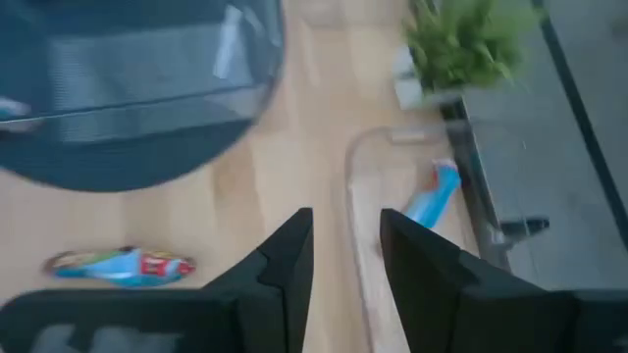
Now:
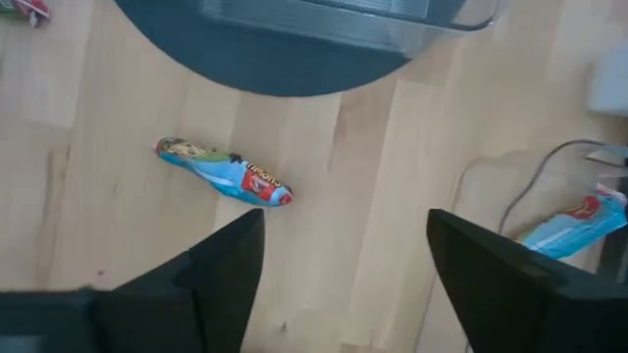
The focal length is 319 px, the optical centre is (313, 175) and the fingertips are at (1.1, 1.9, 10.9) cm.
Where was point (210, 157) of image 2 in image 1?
[100, 257]
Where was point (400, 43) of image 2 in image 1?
[238, 110]
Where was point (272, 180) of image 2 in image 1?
[167, 255]
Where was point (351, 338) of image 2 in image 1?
out of view
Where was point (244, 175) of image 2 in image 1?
[140, 261]
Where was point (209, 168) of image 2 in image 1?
[103, 266]
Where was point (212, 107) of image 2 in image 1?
[96, 215]
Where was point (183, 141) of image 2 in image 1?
[69, 253]
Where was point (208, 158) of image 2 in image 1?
[98, 258]
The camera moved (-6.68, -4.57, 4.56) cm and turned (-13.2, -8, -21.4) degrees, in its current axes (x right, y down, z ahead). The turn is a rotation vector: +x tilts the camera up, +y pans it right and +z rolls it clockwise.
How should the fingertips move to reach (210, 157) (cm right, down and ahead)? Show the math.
Same point in image 1: (100, 257)
Lens distortion: small
Without the rotation = (100, 257) rotated by (13.2, 8, 21.4) degrees = (159, 112)
Parallax in x = 159 - 210 = -51 px
Pixels from centre = 159 - 313 = -154 px
Depth = (focal length · move right - pixels from centre · move ahead) / parallax = (319 · (-6.68) - (-154) · 4.56) / (-51) = (-2130.92 - (-702.24)) / (-51) = -1428.68 / (-51) = 28.0 cm
Right of the camera = (x - centre x) · depth / focal length = (210 - 313) · 28.0 / 319 = -9.0 cm
Down from the camera = (y - centre y) · depth / focal length = (157 - 175) · 28.0 / 319 = -1.6 cm
From the fingertips = (right, down, depth) - fingertips = (-9.0, -1.6, 28.0) - (1.1, 1.9, 10.9) = (-10.1, -3.5, 17.1) cm
Between the fingers? no
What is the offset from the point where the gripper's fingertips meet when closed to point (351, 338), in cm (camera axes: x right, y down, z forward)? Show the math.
Same point in image 1: out of view, so can't triangulate
Depth ≈ 31.5 cm
Right of the camera ≈ 3.8 cm
Down from the camera ≈ 16.3 cm
From the fingertips = (right, down, depth) - fingertips = (3.8, 16.3, 31.5) - (1.1, 1.9, 10.9) = (2.7, 14.4, 20.6) cm
Between the fingers? no
